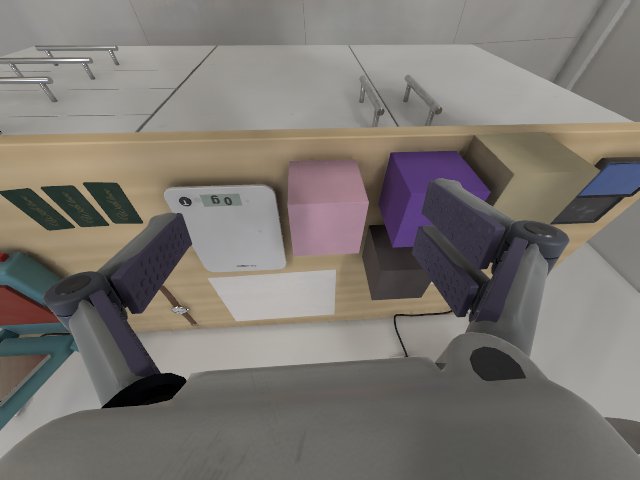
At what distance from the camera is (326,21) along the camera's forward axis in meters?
0.936

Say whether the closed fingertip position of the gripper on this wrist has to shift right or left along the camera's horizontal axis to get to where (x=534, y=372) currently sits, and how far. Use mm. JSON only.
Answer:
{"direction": "right", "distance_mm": 42}

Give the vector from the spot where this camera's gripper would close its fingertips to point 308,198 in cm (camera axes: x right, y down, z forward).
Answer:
(-0.7, -4.3, 17.9)

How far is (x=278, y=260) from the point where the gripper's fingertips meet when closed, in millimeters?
396

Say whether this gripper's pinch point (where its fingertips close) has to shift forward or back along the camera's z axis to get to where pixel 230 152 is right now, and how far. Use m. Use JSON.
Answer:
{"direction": "forward", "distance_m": 0.221}

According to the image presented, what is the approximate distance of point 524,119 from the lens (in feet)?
1.528

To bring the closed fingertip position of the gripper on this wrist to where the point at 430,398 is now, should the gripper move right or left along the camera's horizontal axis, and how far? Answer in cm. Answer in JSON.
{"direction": "right", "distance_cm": 2.3}

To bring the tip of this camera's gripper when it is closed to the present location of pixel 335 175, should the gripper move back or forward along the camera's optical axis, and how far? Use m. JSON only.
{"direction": "forward", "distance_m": 0.213}

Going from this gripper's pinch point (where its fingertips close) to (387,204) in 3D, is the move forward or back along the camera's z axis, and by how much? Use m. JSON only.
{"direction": "forward", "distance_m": 0.260}

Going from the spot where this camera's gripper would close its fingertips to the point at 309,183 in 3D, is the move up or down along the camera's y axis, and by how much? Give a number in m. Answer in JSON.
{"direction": "up", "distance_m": 0.067}

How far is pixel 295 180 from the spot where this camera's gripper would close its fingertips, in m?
0.217

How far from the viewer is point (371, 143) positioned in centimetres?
35.4

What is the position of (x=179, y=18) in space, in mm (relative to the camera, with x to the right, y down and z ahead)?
(-512, -806, 904)

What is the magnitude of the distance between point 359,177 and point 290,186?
95 mm

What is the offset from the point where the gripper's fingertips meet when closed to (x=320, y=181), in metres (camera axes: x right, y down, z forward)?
(0.008, -0.070, 0.203)

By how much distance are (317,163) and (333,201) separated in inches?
3.48

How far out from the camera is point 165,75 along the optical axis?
626mm

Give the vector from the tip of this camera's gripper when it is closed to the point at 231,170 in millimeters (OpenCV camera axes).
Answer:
(-126, -96, 242)

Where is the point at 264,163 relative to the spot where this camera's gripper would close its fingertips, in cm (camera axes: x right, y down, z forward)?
(-7.5, -10.5, 23.7)
